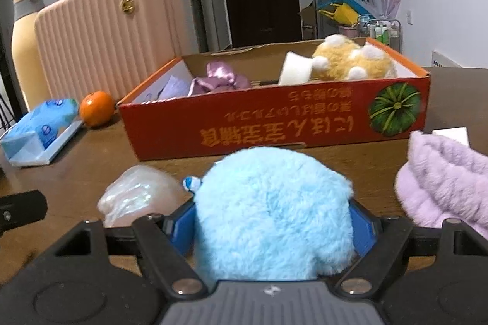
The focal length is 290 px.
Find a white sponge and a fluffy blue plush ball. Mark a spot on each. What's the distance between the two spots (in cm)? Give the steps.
White sponge: at (298, 67), depth ~ 30.6 cm
Fluffy blue plush ball: at (273, 211), depth ~ 11.5 cm
Gap in the image plane ~ 10.6 cm
Depth gap = 30.6 - 11.5 = 19.1 cm
Distance = sqrt(gap in the image plane**2 + depth gap**2) = sqrt(10.6**2 + 19.1**2) = 21.8 cm
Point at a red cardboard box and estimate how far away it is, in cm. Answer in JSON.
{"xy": [273, 122], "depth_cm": 27.4}
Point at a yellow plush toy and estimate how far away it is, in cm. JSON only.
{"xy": [350, 60], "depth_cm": 28.8}
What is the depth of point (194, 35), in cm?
327.0
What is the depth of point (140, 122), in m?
0.27
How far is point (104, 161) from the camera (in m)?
0.31
